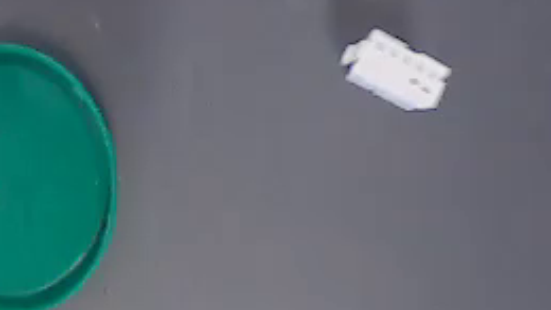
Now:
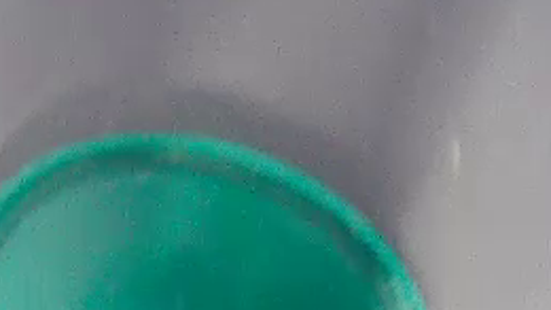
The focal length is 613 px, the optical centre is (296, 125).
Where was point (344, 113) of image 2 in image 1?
[41, 22]
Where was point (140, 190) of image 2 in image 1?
out of view
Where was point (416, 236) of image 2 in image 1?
[81, 68]
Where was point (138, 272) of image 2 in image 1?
out of view
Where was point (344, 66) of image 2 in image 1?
[38, 2]
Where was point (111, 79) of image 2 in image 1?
out of view
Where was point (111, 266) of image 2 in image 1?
out of view
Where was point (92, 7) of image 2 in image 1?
out of view
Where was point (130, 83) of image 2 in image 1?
out of view
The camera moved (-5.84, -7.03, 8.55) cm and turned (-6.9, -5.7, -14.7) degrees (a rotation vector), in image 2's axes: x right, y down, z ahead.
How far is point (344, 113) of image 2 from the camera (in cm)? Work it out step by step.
In image 1: (41, 22)
Lens distortion: too large to triangulate
Estimated depth ≈ 9.1 cm
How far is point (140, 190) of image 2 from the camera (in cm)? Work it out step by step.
In image 1: out of view, so can't triangulate
Estimated depth ≈ 8.9 cm
